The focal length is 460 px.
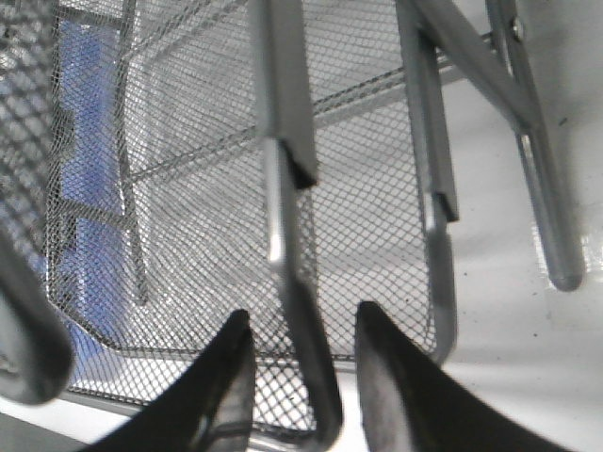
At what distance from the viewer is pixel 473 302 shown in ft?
0.621

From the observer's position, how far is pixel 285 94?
3.36 inches

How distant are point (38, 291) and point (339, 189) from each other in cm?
18.4

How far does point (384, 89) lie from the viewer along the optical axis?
0.221 metres

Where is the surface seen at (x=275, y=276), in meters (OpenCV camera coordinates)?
(-0.004, 0.010, 0.079)

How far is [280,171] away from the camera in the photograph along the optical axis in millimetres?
81

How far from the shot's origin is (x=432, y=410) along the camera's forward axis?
0.069 meters

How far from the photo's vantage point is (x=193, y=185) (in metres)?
0.305

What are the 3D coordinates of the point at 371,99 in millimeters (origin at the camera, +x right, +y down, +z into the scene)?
(35, -56, 224)

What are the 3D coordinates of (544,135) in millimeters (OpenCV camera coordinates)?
(87, -28, 165)

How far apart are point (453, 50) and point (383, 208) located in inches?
3.70

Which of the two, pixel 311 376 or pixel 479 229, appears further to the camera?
pixel 479 229

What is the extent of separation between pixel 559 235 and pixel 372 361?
0.108m

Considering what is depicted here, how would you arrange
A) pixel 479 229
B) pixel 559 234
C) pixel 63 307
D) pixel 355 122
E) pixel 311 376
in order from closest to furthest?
1. pixel 311 376
2. pixel 559 234
3. pixel 479 229
4. pixel 355 122
5. pixel 63 307

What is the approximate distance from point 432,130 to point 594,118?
0.078 meters

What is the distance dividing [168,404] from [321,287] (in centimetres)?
17.1

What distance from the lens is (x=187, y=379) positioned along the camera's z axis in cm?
8.1

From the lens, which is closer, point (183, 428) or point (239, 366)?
point (183, 428)

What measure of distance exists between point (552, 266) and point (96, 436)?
384 millimetres

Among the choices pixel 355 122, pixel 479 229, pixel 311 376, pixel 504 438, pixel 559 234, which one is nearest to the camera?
pixel 504 438

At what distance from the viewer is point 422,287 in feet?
0.679

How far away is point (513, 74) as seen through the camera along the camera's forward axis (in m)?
0.157

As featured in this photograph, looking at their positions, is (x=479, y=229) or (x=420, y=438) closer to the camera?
(x=420, y=438)
